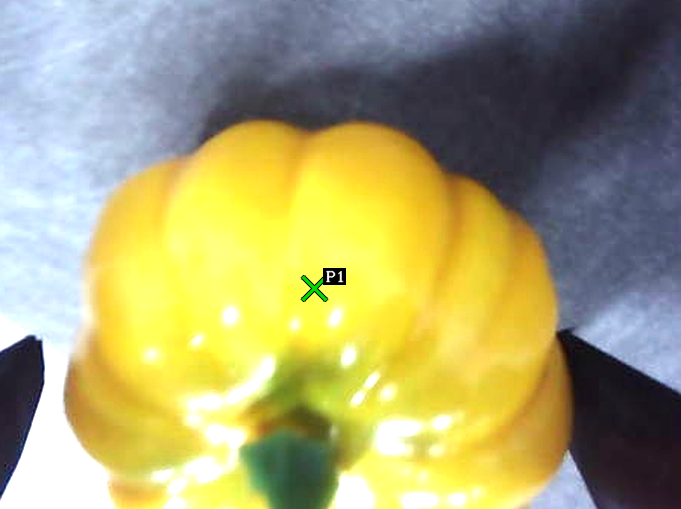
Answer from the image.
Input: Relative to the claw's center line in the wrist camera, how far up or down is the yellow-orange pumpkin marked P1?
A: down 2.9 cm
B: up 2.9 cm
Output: B
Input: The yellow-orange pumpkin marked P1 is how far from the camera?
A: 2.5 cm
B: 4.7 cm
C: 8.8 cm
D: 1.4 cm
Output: C
